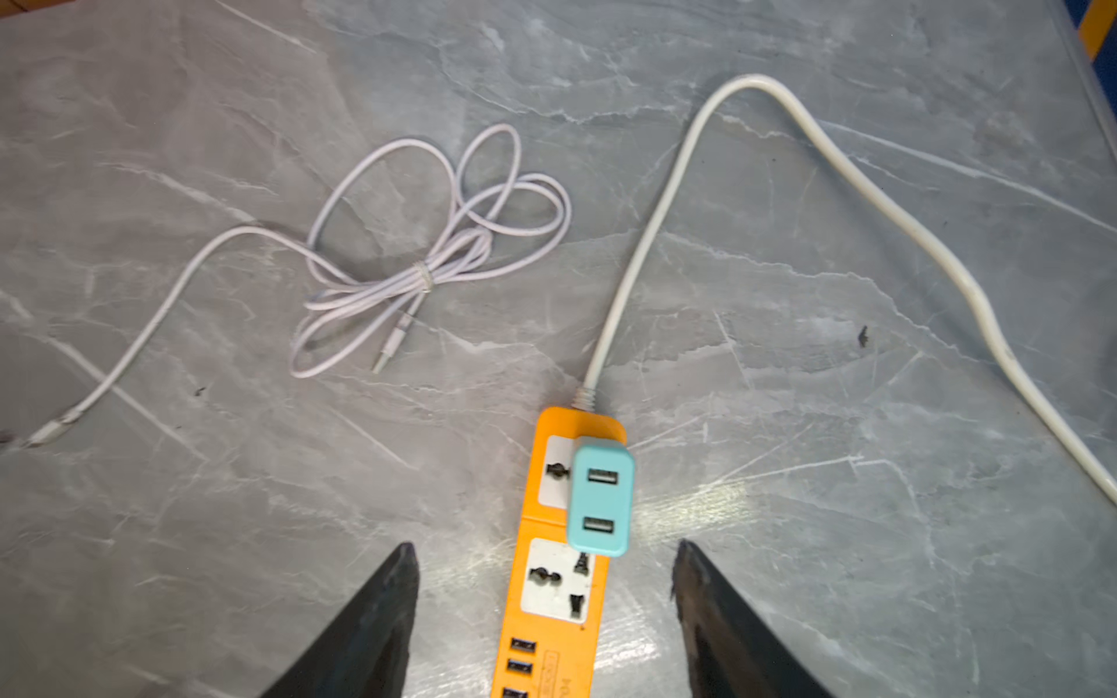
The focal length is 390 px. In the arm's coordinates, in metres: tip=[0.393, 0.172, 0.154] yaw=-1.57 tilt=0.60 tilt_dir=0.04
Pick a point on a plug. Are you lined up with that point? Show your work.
Plug: pixel (603, 466)
Where the gripper would land if lowered straight down: (554, 475)
Error right in the image ~ 0.021 m
Error up in the image ~ 0.011 m
Image right, in the arm's axes = (cos(yaw), sin(yaw)) = (cos(-1.57), sin(-1.57)) = (0.001, -1.000)
Image up, in the arm's axes = (-sin(yaw), cos(yaw)) = (1.000, 0.001)
Move = error right * image right + error up * image up = 0.021 * (0.001, -1.000) + 0.011 * (1.000, 0.001) = (0.011, -0.021) m
Target = tip + move = (0.393, 0.172) + (0.011, -0.021) = (0.404, 0.151) m
Length of the move = sqrt(0.011**2 + (-0.021)**2) = 0.024 m
Lined up (within 0.02 m)? 0.024 >= 0.02, so no
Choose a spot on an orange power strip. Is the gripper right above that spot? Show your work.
Orange power strip: pixel (552, 609)
Where the gripper would land if lowered straight down: (554, 475)
Error right in the image ~ 0.000 m
Error up in the image ~ -0.062 m
Image right, in the arm's axes = (cos(yaw), sin(yaw)) = (cos(-1.57), sin(-1.57)) = (0.001, -1.000)
Image up, in the arm's axes = (-sin(yaw), cos(yaw)) = (1.000, 0.001)
Move = error right * image right + error up * image up = 0.000 * (0.001, -1.000) + (-0.062) * (1.000, 0.001) = (-0.062, 0.000) m
Target = tip + move = (0.393, 0.172) + (-0.062, 0.000) = (0.331, 0.172) m
Length of the move = sqrt((-0.062)**2 + 0.000**2) = 0.062 m
Lined up (within 0.02 m)? 0.062 >= 0.02, so no
